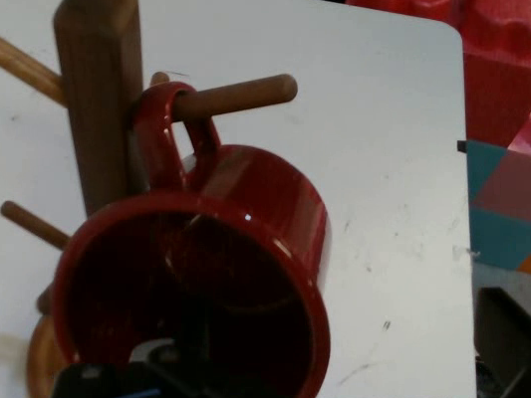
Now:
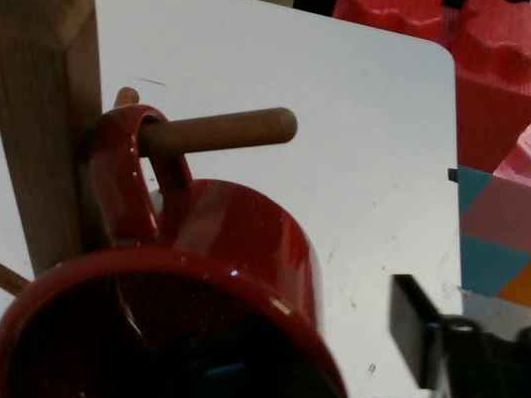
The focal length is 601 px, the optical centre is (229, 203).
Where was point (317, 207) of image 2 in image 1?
[333, 181]
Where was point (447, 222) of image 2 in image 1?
[457, 190]
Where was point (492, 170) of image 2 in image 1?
[507, 145]
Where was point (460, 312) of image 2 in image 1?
[469, 271]
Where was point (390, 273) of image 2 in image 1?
[402, 239]
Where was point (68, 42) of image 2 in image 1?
[120, 32]
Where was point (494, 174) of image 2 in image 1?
[509, 148]
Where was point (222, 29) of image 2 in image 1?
[239, 20]
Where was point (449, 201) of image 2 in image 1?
[458, 170]
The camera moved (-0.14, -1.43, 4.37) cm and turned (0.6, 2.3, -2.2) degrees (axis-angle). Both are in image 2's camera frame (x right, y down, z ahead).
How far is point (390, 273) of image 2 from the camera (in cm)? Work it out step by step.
Same point in image 1: (402, 239)
Lens distortion: small
With the camera's turn undone = (402, 239) rotated by (-0.6, -2.3, 2.2) degrees = (375, 251)
Shift in y = 251 - 273 = -22 px
Pixels from centre = 251 - 203 = 48 px
Depth = (focal length * move down - pixels from centre * move ahead) / shift = (601 * (-1.43) - 48 * 4.37) / (-22) = (-859.43 - 209.76) / (-22) = -1069.19 / (-22) = 48.6 cm
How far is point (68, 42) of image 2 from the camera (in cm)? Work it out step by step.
Same point in image 1: (120, 32)
Lens distortion: small
With the camera's turn undone = (120, 32) rotated by (-0.6, -2.3, 2.2) degrees = (102, 33)
Shift in x = 102 - 68 = 34 px
Pixels from centre = 102 - 229 = -127 px
Depth = (focal length * move right - pixels from centre * move ahead) / shift = (601 * (-0.14) - (-127) * 4.37) / 34 = (-84.14 - (-554.99)) / 34 = 470.85 / 34 = 13.8 cm
